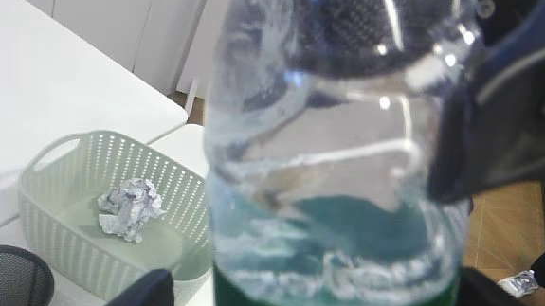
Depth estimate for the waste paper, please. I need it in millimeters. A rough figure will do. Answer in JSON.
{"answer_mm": 534}
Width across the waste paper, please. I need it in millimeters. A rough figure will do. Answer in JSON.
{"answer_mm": 75}
